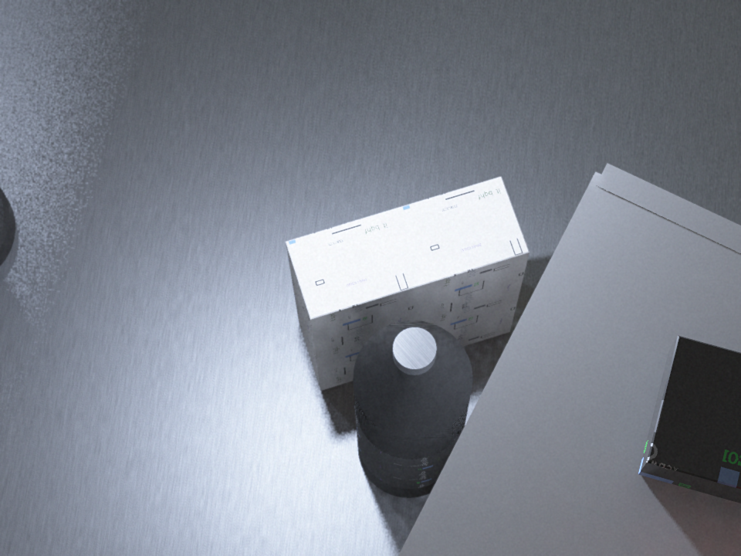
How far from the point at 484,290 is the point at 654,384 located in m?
0.492

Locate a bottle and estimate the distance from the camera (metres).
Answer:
[410,405], 1.214 metres

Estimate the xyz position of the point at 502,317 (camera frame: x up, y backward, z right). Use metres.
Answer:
(-0.034, -1.451, 0.112)

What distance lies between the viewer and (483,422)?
0.866m

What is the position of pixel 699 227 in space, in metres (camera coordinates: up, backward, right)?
(0.027, -0.897, 0.173)

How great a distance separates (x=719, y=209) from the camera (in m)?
1.538

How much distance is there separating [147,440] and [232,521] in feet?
0.341

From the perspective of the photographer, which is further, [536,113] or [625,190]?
[536,113]

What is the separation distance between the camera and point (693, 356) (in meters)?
0.845

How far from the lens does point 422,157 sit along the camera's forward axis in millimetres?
1556

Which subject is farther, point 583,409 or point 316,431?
point 316,431

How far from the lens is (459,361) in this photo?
123.5 cm

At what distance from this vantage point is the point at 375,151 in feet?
5.113

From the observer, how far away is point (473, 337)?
1.480 meters

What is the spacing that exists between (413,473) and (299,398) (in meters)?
0.165

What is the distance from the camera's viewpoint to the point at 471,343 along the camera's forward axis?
1.497 metres

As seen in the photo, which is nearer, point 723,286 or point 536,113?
point 723,286

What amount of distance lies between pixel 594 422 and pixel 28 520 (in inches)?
28.62
